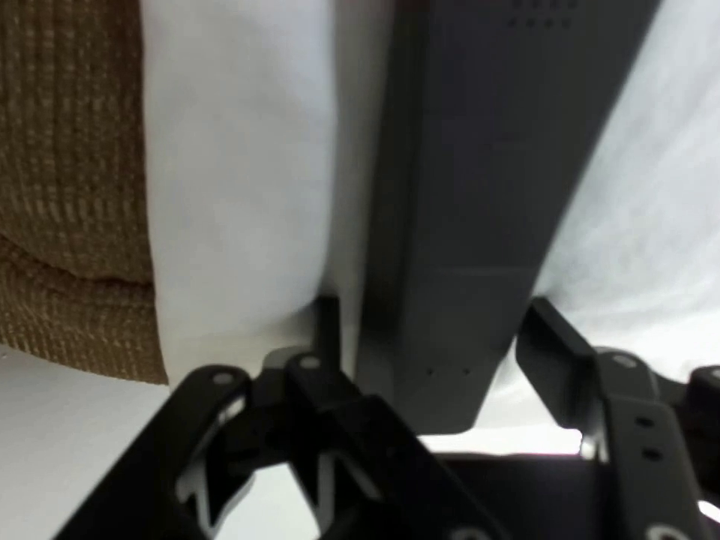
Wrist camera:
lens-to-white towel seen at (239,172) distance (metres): 0.123
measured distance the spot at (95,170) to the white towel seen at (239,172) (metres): 0.035
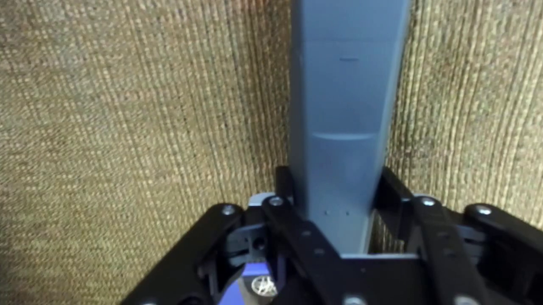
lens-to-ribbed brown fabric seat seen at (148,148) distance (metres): 0.172
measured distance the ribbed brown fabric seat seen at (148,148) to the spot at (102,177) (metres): 0.037
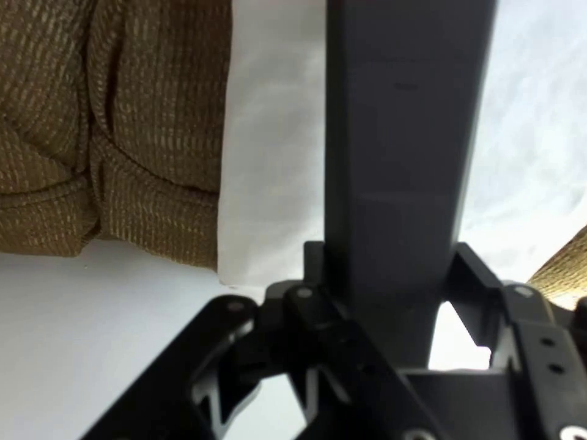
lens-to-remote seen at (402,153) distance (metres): 0.122
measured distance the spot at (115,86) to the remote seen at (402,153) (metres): 0.142
